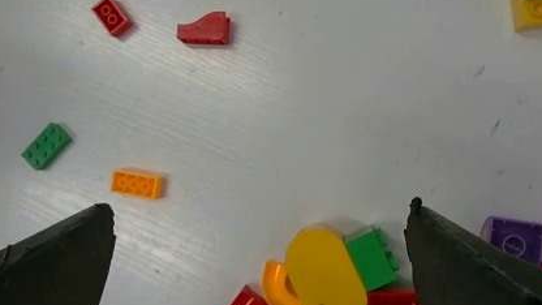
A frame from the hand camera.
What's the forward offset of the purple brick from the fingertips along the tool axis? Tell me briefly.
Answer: About 7.4 cm along the axis.
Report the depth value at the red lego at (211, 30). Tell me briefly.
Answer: Estimated at 33.3 cm.
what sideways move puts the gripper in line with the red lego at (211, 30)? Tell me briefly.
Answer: 3.8 cm to the left, more or less.
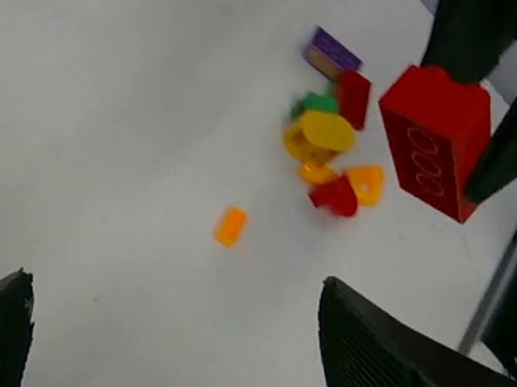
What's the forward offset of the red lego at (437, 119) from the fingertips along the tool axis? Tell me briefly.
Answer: About 7.2 cm along the axis.
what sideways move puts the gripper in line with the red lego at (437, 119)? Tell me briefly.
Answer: 8.3 cm to the right, more or less.
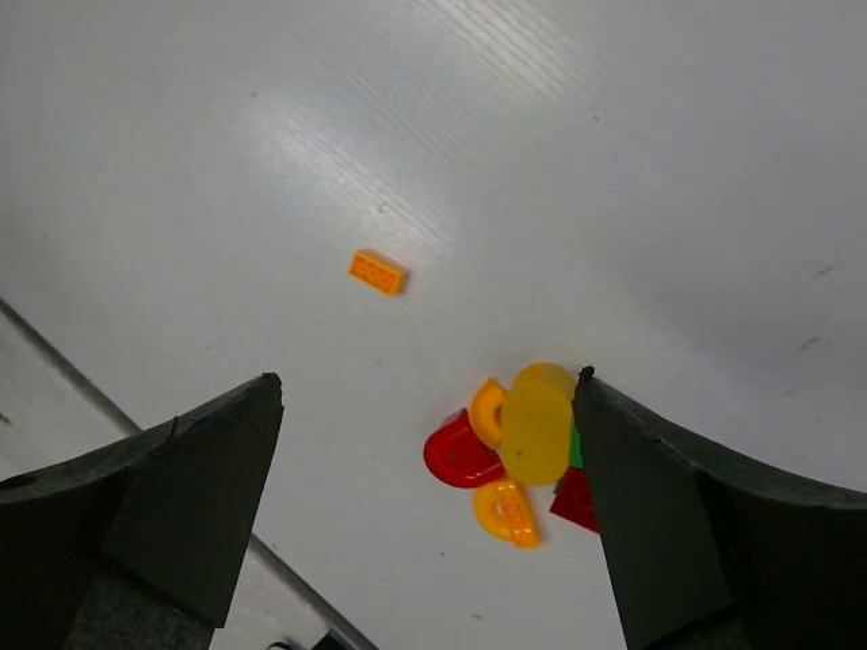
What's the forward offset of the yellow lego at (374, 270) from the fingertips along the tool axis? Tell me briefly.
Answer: About 14.8 cm along the axis.
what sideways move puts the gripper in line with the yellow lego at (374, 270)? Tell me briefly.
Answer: 3.8 cm to the left, more or less.
